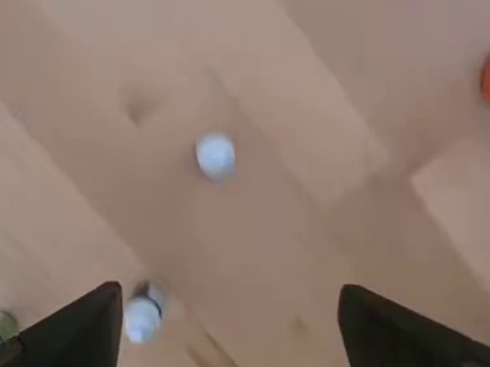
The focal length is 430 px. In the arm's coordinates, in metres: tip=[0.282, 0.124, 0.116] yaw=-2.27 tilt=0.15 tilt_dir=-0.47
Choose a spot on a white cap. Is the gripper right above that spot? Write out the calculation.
White cap: at (143, 318)
Going straight down, the gripper lands at: (226, 212)
Error right in the image ~ -0.039 m
Error up in the image ~ -0.043 m
Image right, in the arm's axes = (cos(yaw), sin(yaw)) = (cos(-2.27), sin(-2.27)) = (-0.644, -0.765)
Image up, in the arm's axes = (-sin(yaw), cos(yaw)) = (0.765, -0.644)
Move = error right * image right + error up * image up = -0.039 * (-0.644, -0.765) + (-0.043) * (0.765, -0.644) = (-0.008, 0.058) m
Goal = tip + move = (0.282, 0.124) + (-0.008, 0.058) = (0.274, 0.182) m
Length of the move = sqrt((-0.008)**2 + 0.058**2) = 0.059 m
Lined up (within 0.02 m)? 0.059 >= 0.02, so no
